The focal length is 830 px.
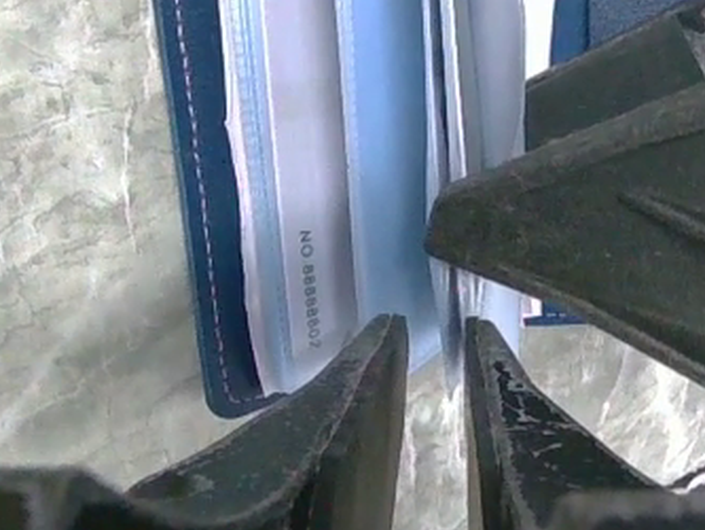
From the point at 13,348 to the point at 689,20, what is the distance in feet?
0.48

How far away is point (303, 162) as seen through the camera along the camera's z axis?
168 millimetres

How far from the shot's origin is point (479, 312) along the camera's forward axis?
0.538ft

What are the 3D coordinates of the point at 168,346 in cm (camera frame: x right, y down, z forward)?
(-3.7, 1.6, 17.7)

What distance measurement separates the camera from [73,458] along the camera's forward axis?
173mm

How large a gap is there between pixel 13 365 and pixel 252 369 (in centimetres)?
4.5

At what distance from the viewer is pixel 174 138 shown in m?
0.17

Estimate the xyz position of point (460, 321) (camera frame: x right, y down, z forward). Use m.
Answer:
(0.021, 0.011, 0.162)

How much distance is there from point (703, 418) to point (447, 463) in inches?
4.09

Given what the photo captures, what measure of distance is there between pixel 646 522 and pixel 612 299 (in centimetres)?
10.8

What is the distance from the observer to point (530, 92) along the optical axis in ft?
0.57

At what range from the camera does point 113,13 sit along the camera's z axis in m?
0.16

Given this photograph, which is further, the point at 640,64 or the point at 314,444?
the point at 640,64

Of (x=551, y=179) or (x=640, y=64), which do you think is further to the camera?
(x=640, y=64)

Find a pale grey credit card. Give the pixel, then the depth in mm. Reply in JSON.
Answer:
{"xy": [291, 168], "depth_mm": 168}

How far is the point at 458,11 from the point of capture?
0.460ft

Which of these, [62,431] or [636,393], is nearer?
[62,431]

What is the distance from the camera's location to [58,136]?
159mm
